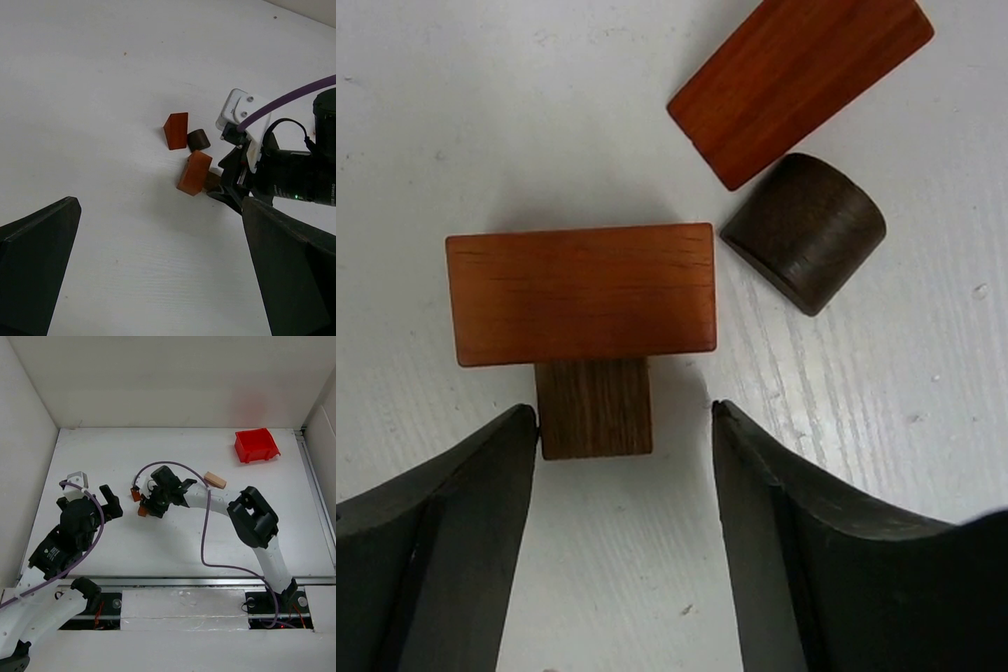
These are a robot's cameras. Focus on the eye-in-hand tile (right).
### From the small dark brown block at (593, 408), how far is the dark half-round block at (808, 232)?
2.7 in.

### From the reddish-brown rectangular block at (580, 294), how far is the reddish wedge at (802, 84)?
2.6 in.

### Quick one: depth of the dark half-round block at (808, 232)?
5.2 in.

